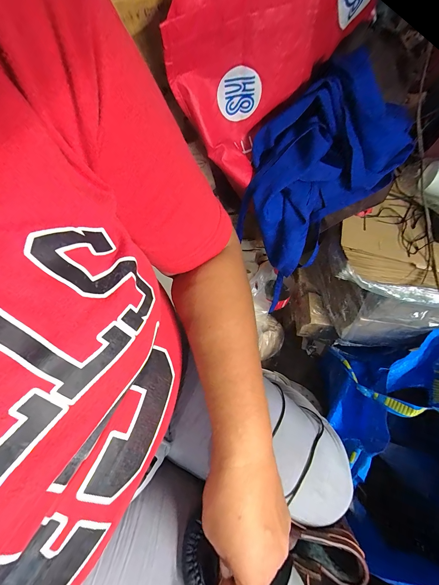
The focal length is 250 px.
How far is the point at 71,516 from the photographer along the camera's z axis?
0.155 meters

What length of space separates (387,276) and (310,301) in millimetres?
225

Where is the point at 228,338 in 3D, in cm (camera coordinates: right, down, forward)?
(0.8, 4.1, 22.7)

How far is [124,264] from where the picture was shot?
152mm

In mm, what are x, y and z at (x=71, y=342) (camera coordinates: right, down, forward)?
(-75, 25, 127)

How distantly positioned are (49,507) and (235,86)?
47.0 cm

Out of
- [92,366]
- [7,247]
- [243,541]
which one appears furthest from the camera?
[243,541]

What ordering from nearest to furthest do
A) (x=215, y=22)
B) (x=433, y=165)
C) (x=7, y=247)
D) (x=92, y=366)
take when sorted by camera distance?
(x=7, y=247) → (x=92, y=366) → (x=215, y=22) → (x=433, y=165)

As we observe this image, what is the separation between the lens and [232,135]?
39.8cm

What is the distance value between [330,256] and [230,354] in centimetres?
31.4

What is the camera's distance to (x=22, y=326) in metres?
0.118

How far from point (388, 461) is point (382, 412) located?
0.390 feet

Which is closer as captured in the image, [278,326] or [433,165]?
[433,165]

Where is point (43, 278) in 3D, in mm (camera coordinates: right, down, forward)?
(-88, -7, 125)

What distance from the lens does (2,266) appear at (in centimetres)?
11.6

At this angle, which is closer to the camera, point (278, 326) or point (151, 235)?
point (151, 235)

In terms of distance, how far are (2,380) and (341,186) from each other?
48.1 cm

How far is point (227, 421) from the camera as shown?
8.15 inches

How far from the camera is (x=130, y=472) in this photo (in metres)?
0.187

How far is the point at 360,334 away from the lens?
56.6 cm

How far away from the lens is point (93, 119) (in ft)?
0.408

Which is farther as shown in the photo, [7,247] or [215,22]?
[215,22]

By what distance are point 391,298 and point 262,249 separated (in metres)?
0.315
